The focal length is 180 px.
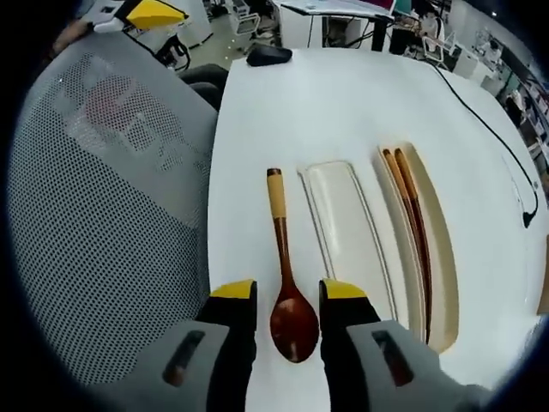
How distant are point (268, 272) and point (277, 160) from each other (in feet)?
0.388

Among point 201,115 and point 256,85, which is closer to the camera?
point 201,115

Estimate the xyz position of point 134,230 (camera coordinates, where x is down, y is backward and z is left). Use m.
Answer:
(0.026, -0.120, 0.133)

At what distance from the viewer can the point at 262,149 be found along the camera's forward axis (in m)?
0.208

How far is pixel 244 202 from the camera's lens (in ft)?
0.604

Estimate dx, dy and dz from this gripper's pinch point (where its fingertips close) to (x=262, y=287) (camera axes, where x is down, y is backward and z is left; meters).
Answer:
(0.022, -0.021, 0.029)

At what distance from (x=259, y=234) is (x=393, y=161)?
0.165 metres

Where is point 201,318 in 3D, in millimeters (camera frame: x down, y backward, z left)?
(53, -64, 37)

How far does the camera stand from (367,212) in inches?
6.47

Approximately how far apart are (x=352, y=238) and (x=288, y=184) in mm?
84

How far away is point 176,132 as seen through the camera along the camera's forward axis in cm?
18.3

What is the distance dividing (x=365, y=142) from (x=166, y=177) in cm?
23.3

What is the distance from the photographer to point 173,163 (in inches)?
6.96

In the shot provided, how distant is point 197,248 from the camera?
18.4cm

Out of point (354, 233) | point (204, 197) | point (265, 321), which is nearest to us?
point (265, 321)

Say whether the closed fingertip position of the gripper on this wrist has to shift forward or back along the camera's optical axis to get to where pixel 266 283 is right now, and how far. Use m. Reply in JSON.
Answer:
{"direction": "forward", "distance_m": 0.023}

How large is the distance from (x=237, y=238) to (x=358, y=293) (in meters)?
0.122

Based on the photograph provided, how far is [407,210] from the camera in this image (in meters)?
0.153

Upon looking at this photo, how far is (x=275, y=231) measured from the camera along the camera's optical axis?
0.543 ft

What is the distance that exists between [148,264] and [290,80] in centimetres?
33.4

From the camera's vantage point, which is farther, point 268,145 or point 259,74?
point 259,74

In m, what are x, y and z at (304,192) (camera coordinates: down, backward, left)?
(-0.009, -0.180, -0.022)

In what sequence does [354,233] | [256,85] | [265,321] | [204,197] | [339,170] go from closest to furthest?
[265,321]
[354,233]
[339,170]
[204,197]
[256,85]

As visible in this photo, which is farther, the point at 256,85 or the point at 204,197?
the point at 256,85

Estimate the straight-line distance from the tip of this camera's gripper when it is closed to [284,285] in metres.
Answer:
0.025

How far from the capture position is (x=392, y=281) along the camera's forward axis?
13.5 cm

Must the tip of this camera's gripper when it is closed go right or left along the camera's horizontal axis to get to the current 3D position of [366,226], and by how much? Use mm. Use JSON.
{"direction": "right", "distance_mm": 68}
